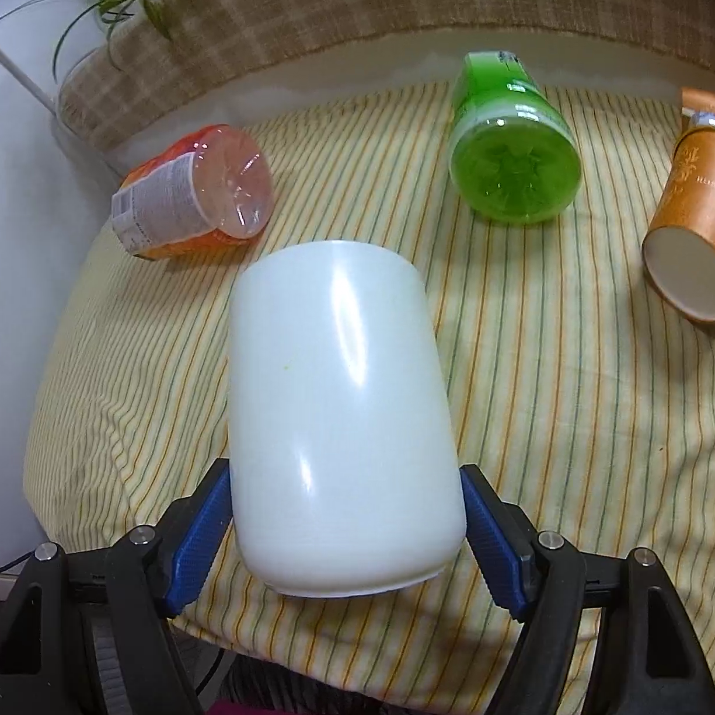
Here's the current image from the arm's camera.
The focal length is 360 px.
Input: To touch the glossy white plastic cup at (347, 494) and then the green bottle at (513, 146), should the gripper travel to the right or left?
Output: right
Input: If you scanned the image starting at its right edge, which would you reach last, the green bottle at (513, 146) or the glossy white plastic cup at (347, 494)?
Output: the glossy white plastic cup
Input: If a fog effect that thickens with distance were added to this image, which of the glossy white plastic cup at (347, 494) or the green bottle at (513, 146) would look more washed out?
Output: the green bottle
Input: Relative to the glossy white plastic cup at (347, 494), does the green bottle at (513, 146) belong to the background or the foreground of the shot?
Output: the background
